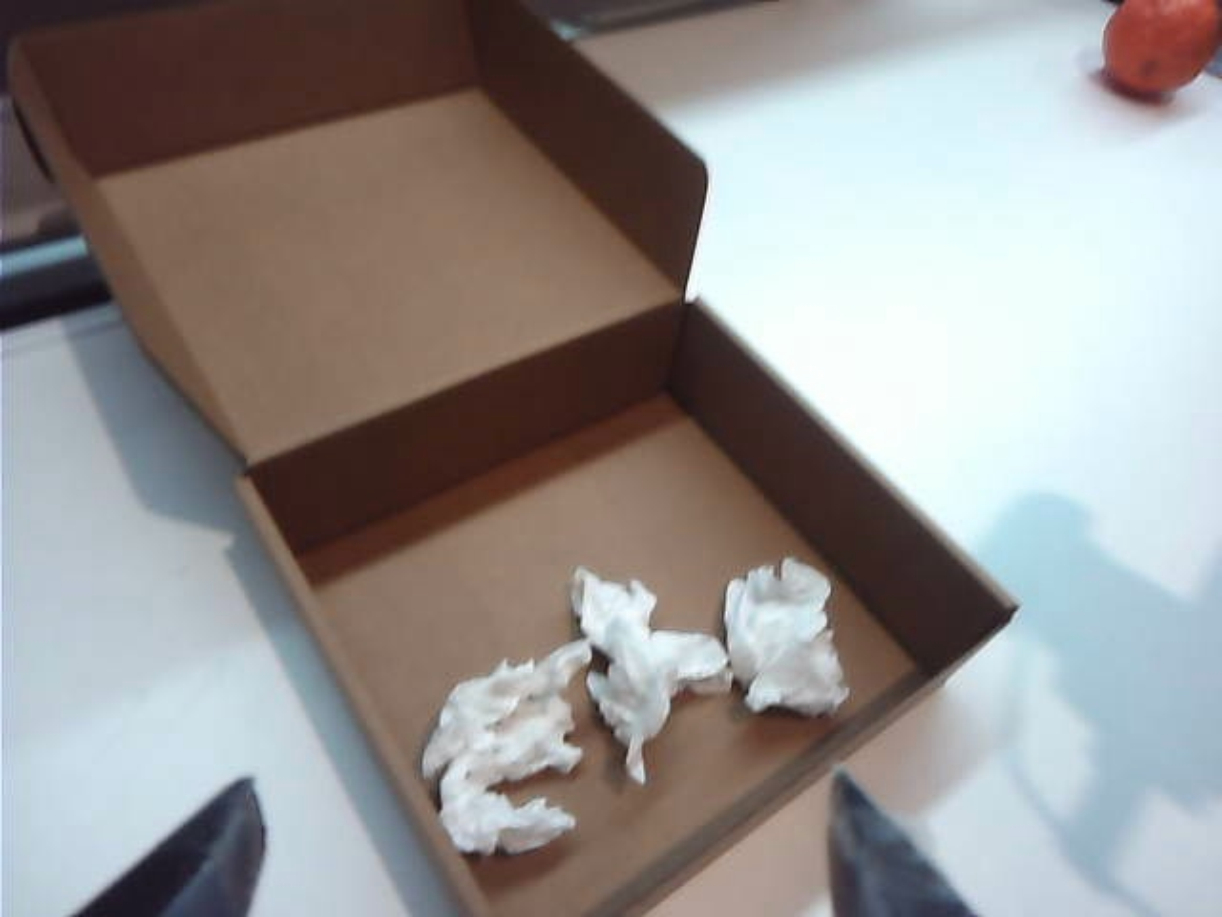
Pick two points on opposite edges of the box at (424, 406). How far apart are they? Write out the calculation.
Physical size: about 21.1 cm
Edges: (256, 526), (700, 212)
Size in pixels = sqrt((700 - 256)^2 + (526 - 212)^2) = 544 px
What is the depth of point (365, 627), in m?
0.329
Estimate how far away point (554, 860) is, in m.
0.288
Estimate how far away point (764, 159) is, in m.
0.555
